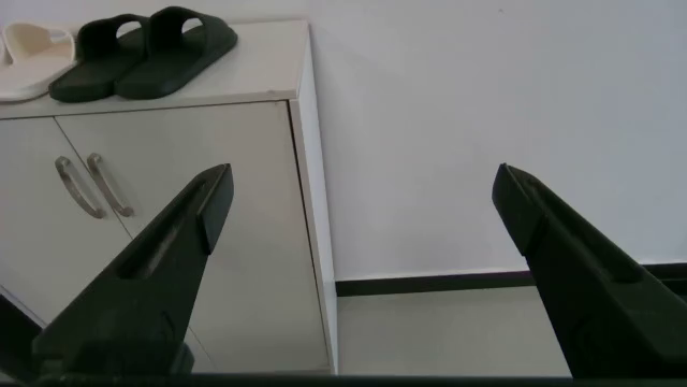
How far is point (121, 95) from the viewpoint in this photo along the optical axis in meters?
0.333

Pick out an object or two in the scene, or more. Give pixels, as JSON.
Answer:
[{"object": "cabinet", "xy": [242, 231]}]

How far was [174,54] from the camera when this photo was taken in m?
0.376
